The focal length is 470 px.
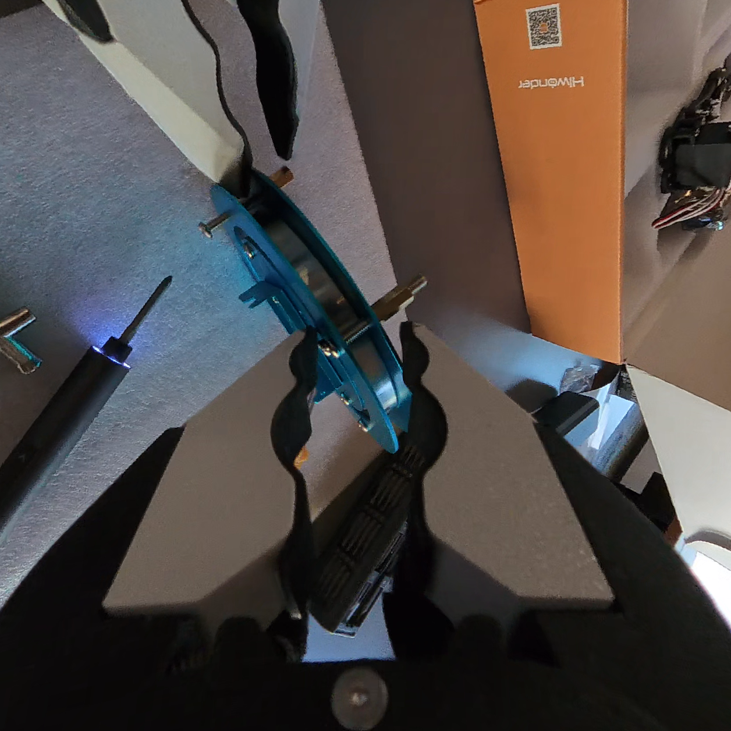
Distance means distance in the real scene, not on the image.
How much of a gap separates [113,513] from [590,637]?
0.072m

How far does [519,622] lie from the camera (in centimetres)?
6.3

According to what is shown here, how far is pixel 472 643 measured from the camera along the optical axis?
0.057 m

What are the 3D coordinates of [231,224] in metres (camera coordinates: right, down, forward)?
(-0.050, -0.052, 0.174)

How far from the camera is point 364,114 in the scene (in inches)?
9.71

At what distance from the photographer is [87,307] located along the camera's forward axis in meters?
0.183

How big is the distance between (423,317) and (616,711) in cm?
29.3

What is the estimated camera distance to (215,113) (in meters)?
0.128

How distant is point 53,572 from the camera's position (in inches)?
2.63

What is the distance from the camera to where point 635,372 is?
1.313 ft

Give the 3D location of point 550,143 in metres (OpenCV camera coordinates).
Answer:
(0.116, -0.140, 0.297)

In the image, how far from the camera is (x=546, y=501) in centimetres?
7.8

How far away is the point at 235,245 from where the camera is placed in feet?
0.652

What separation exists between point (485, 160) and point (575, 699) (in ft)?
1.095

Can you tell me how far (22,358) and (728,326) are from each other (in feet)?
2.050

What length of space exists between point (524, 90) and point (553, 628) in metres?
0.309

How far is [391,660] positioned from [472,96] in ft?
1.068

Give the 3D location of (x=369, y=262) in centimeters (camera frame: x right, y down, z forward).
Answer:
(0.2, -6.1, 27.9)
